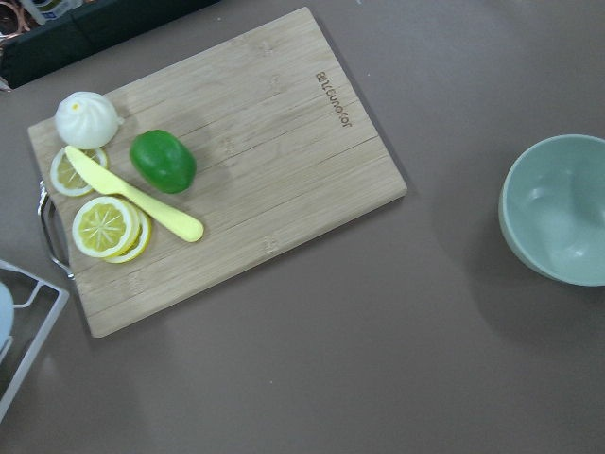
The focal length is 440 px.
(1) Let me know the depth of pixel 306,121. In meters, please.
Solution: 0.452
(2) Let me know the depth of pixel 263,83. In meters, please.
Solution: 0.464
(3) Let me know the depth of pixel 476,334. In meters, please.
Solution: 0.410
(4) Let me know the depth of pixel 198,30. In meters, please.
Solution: 0.504
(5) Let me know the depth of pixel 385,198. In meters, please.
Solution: 0.430
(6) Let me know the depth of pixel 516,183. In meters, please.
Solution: 0.421
